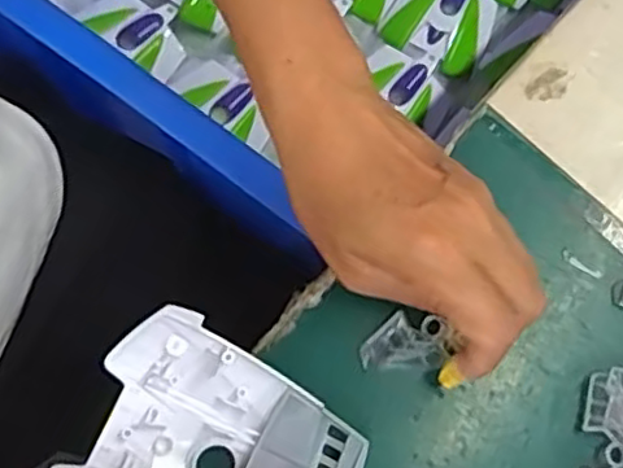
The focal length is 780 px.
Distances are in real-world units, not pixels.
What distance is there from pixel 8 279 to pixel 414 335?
0.229m

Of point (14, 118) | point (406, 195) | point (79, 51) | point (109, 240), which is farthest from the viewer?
point (109, 240)

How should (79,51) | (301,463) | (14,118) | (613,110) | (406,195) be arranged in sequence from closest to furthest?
(406,195)
(301,463)
(613,110)
(79,51)
(14,118)

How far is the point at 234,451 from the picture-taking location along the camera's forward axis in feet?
1.104

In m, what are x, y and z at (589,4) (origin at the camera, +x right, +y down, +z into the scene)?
(0.143, -0.119, 0.386)

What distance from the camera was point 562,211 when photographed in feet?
1.193

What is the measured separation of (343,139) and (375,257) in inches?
1.90

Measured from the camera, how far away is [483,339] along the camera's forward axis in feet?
0.972

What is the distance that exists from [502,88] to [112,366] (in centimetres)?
21.8

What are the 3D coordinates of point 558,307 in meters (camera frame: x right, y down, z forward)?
(0.114, 0.034, 0.353)

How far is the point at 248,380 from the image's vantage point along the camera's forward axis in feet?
1.101

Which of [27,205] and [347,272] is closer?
[347,272]

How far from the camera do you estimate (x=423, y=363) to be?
0.340 meters

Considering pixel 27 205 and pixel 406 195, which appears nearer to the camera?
pixel 406 195

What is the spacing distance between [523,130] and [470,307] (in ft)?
0.396

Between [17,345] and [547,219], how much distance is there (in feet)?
1.317

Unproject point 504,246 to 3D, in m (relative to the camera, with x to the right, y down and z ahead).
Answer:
(0.076, 0.005, 0.302)

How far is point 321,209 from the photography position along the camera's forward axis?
30.9 centimetres

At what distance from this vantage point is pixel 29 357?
591mm

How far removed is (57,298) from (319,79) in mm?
363

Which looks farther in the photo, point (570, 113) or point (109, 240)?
point (109, 240)

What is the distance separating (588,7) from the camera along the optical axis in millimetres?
385

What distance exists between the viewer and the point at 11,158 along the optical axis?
1.469ft
